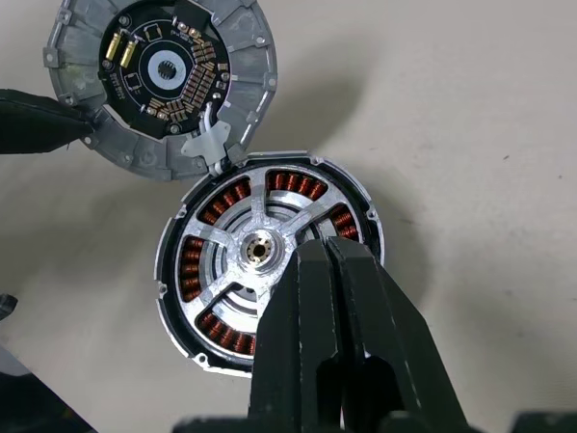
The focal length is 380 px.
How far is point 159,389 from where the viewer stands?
18.4 cm

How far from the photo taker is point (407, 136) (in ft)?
0.64

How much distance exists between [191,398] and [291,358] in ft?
0.46

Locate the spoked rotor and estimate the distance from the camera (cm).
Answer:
(268, 259), 14.0 cm

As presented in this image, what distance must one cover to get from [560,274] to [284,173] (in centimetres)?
12.1

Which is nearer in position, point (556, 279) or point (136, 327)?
point (556, 279)

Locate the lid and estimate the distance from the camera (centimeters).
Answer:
(161, 69), 16.9 centimeters

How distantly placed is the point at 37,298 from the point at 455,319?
234 millimetres

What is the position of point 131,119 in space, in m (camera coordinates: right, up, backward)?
(-0.073, 0.045, -0.174)

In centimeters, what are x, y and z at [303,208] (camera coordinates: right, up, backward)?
(0.6, 0.3, -16.0)

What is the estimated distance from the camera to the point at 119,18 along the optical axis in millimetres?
158

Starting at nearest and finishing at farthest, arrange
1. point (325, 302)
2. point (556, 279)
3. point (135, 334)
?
point (325, 302), point (556, 279), point (135, 334)

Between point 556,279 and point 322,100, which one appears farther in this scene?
point 322,100

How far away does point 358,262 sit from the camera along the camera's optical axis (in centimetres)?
8.1

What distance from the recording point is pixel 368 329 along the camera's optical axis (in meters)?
0.07

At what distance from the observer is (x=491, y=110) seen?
19.0 cm

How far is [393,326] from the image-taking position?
0.217 ft

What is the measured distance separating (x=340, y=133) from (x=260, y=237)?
9.2 cm

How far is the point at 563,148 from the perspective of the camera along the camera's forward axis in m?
0.17
